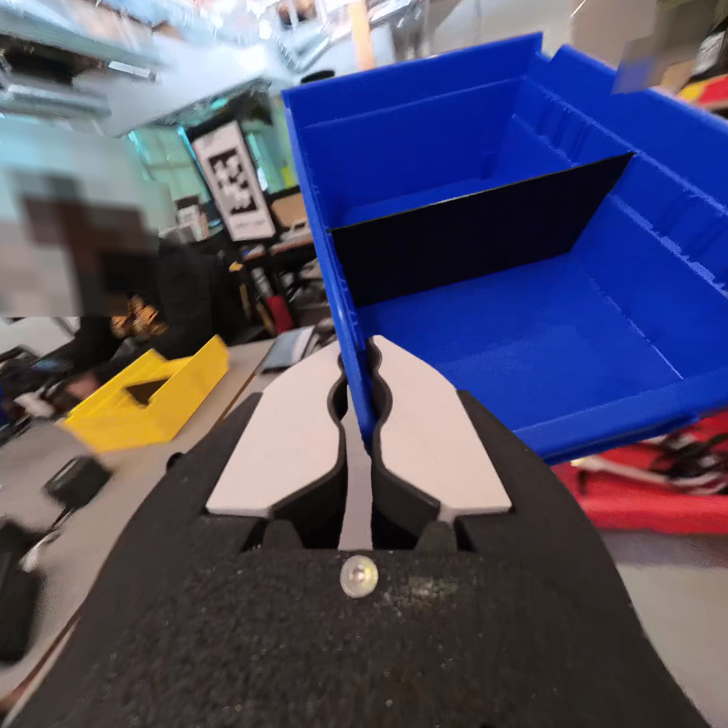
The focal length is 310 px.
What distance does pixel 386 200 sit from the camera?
0.31 meters

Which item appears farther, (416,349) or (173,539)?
(416,349)

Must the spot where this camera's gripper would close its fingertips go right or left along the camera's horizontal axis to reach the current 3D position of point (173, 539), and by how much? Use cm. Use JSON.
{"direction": "left", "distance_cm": 3.4}

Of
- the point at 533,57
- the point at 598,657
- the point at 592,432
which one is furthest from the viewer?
the point at 533,57

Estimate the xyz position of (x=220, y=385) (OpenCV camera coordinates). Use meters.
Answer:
(-0.364, 0.054, 0.772)

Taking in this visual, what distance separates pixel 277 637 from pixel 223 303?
1.30 meters

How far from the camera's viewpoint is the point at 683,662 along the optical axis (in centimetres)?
22.0

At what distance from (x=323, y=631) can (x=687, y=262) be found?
251 mm

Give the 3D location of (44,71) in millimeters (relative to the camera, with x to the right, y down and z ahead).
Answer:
(-4114, -3772, 3933)

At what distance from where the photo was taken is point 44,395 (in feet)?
2.51

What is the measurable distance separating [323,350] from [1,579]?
0.57 meters

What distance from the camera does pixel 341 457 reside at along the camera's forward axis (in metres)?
0.07

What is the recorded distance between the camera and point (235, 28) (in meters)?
3.72

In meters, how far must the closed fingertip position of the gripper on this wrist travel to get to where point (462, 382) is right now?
0.10

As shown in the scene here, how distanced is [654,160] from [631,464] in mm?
310

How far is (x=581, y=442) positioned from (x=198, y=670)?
144 mm

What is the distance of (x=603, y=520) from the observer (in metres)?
0.28

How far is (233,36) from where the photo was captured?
3.76 m

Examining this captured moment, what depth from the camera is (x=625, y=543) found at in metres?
0.28

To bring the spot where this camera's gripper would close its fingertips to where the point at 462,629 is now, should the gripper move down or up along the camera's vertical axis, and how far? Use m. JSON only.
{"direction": "down", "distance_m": 0.048}

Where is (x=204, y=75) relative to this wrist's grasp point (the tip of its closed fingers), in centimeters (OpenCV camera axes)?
(-219.9, -396.5, 406.2)

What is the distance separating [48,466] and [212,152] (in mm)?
856

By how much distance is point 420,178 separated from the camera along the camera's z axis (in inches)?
11.80

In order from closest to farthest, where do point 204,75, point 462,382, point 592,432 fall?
point 592,432 → point 462,382 → point 204,75

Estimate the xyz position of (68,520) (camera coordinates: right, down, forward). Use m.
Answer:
(-0.498, 0.263, 0.514)

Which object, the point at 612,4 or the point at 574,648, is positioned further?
the point at 612,4

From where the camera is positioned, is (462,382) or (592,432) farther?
(462,382)
